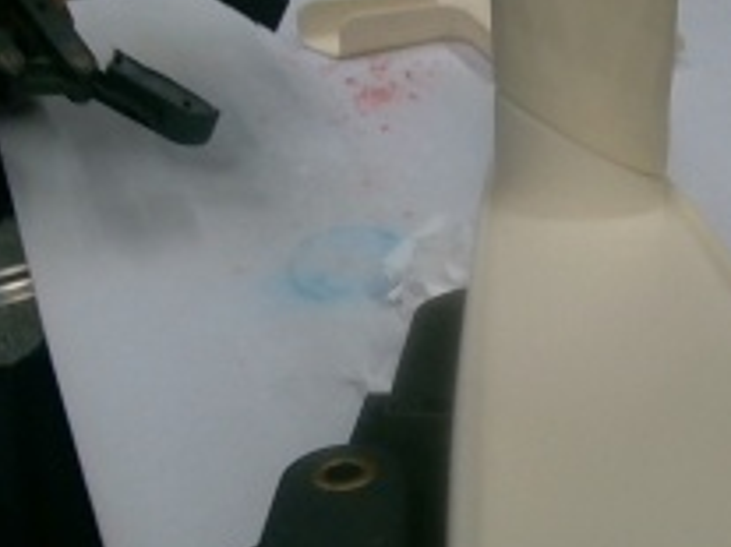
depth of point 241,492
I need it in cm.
In camera coordinates, point 241,492 has a depth of 22.6 centimeters.
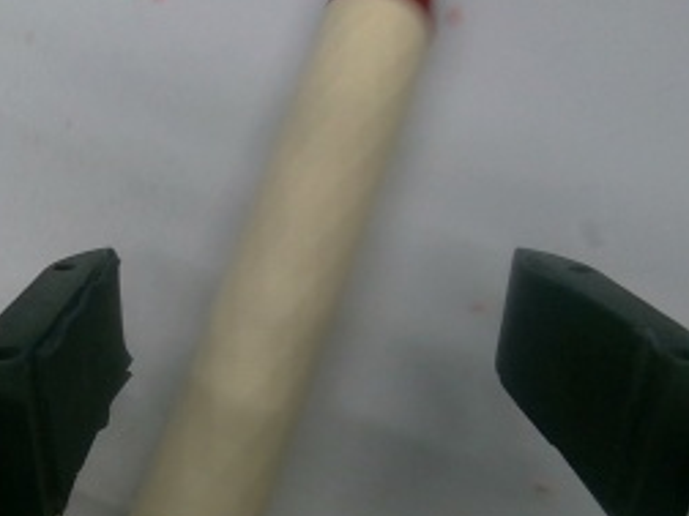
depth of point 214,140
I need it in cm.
In camera coordinates, point 214,140 has a depth of 12.9 centimeters.
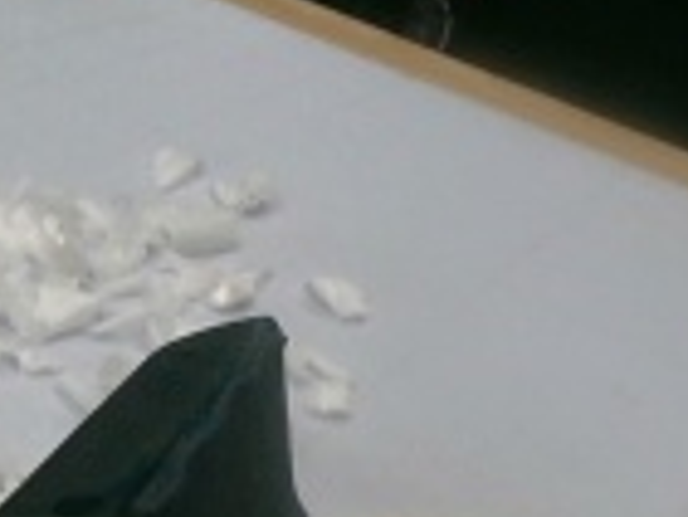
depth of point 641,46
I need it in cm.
In camera coordinates, point 641,46 has a depth of 186.3 centimeters.
